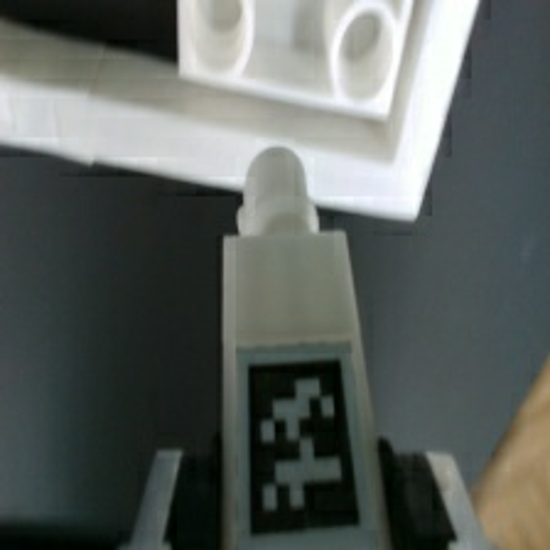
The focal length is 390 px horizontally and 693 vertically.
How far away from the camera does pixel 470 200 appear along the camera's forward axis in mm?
257

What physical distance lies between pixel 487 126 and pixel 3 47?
0.875 feet

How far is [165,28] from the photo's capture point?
201mm

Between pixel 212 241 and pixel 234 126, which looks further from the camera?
pixel 212 241

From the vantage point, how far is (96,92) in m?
0.198

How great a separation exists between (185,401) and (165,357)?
0.039 metres

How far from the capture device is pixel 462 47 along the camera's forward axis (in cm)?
17.9

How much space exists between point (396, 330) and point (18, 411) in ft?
1.115

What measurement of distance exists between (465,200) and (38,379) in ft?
1.152

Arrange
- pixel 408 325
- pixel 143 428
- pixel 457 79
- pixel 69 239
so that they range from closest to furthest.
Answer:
pixel 457 79 < pixel 69 239 < pixel 408 325 < pixel 143 428

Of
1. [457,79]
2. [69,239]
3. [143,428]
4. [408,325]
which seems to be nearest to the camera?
[457,79]

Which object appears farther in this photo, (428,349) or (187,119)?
(428,349)

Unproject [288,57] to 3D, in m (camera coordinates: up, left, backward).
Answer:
(0.062, -0.005, -0.201)

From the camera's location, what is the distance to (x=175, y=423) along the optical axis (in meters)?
0.372

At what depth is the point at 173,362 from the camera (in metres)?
0.332

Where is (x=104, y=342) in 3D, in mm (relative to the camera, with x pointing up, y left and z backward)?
(-33, 143, -319)

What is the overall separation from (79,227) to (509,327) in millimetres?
329

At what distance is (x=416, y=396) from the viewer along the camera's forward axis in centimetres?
35.7

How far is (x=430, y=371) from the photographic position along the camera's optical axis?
34.0 centimetres

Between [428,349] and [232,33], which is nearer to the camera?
[232,33]

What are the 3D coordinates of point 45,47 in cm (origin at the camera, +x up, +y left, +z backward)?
(6.5, 12.0, -20.0)

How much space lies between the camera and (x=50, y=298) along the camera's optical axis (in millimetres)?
296

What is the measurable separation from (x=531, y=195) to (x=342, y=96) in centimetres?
14.9
